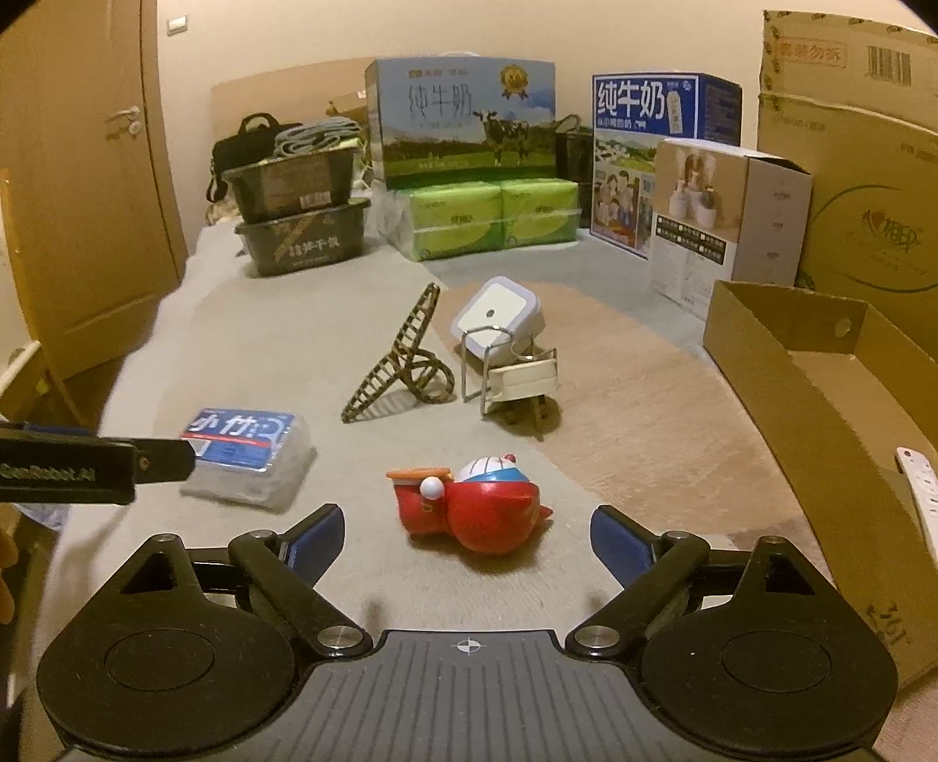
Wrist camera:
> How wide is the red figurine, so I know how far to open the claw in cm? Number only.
4.0
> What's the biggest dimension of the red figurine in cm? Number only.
6.4
